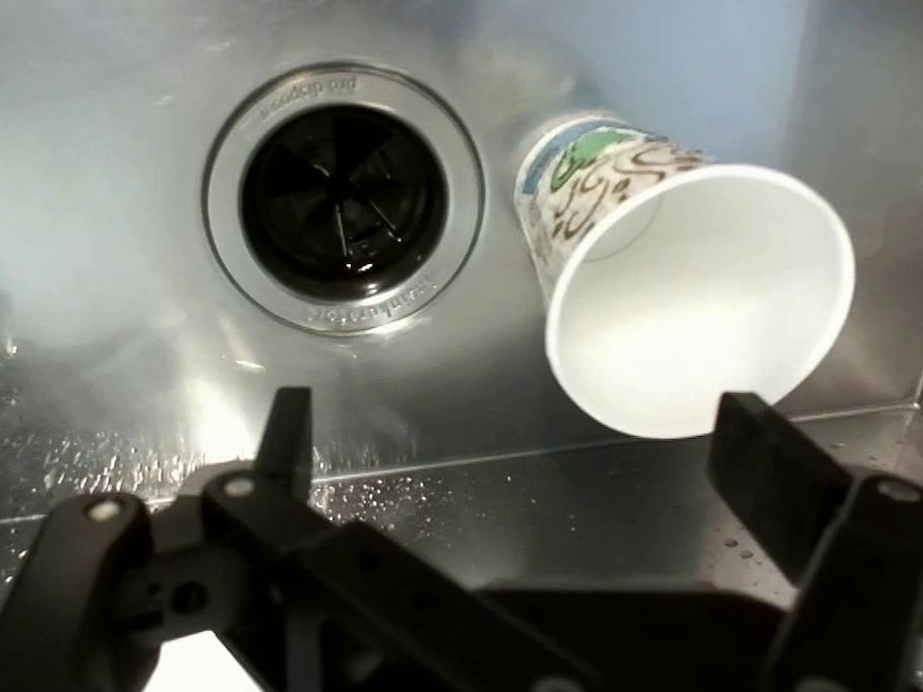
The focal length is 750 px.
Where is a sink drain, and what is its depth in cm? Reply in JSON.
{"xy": [345, 181], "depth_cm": 33.9}
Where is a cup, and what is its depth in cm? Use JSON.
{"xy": [692, 250], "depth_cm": 28.0}
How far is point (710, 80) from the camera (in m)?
0.299
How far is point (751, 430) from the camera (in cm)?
14.4
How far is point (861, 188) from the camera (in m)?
0.329
